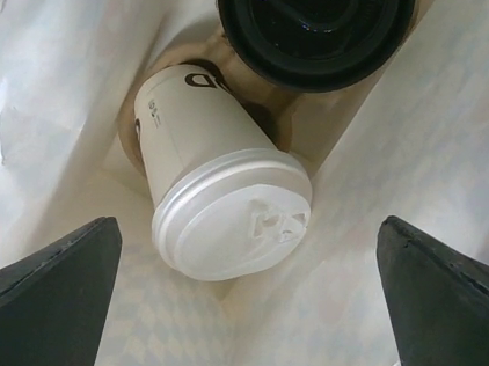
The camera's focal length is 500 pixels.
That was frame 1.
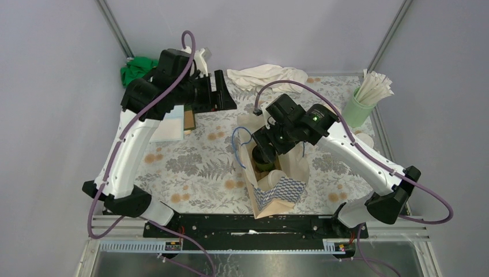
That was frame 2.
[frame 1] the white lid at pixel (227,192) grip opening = 0.086m.
